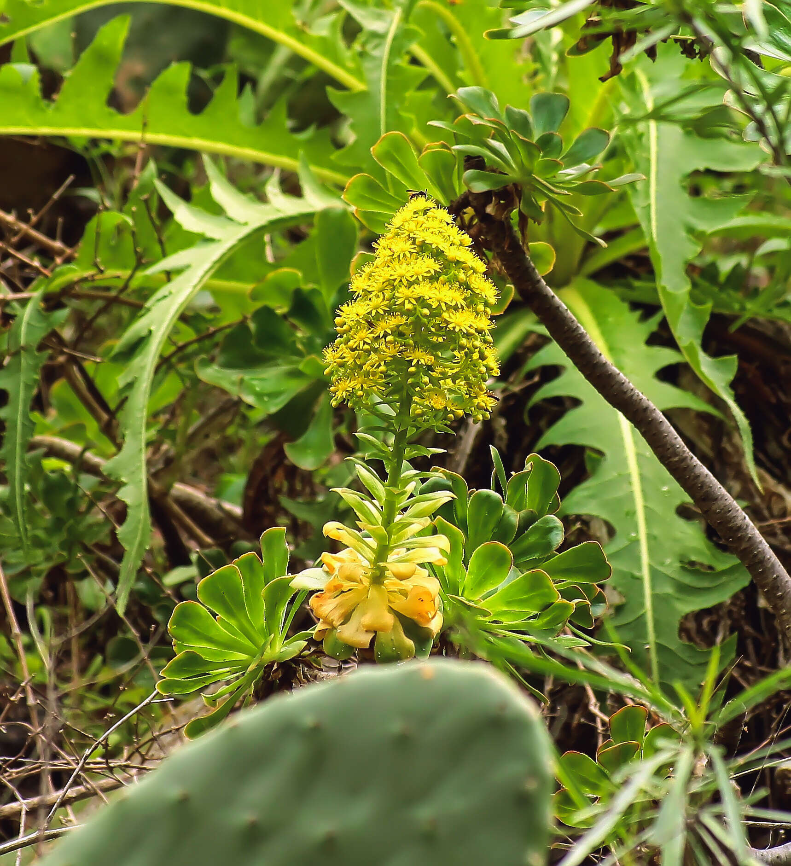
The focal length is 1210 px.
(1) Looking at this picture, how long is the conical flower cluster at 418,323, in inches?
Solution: 5.6 in
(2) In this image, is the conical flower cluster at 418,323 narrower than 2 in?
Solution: No
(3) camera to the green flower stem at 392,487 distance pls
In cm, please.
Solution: 80.4 cm
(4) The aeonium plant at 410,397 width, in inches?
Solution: 3.9 in
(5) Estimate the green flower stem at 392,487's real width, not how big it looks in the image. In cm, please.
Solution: 0.9 cm
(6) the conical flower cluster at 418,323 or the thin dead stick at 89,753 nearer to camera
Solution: The conical flower cluster
